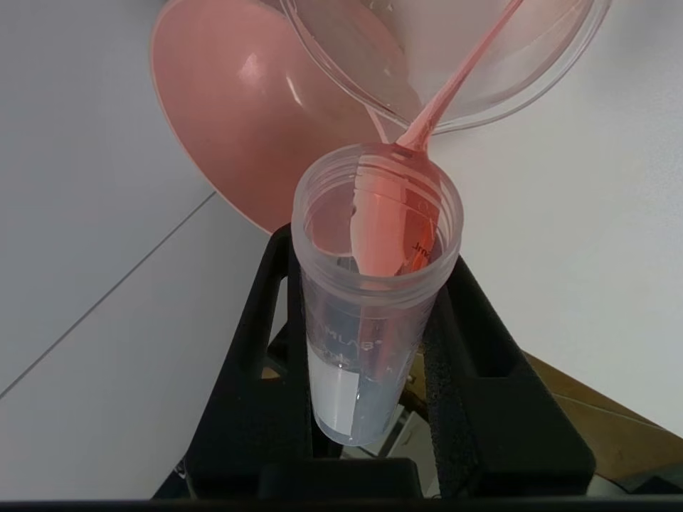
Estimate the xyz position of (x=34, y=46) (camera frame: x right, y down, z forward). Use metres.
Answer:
(-0.167, -0.114, 0.240)

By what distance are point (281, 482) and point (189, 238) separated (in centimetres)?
41.8

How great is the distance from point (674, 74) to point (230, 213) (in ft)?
1.331

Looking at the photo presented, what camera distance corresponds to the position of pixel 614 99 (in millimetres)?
200

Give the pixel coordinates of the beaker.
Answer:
(533,77)

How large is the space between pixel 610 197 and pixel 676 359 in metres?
0.127

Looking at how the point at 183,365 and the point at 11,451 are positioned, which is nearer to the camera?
the point at 11,451

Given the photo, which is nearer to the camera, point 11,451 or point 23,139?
point 23,139

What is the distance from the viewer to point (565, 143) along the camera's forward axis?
8.89 inches

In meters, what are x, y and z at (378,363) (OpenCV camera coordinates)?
(0.009, 0.026, 0.112)

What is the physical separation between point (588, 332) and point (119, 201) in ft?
1.154

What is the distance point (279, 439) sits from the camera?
0.068m

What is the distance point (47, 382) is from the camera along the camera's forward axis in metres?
0.368

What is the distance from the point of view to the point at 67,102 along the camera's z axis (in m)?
0.272

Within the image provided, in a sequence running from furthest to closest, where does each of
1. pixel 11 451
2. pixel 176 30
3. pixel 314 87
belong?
1. pixel 11 451
2. pixel 314 87
3. pixel 176 30

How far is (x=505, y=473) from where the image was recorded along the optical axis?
64 mm

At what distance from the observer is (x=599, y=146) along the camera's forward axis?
21.8cm

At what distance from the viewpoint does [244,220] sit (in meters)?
0.532
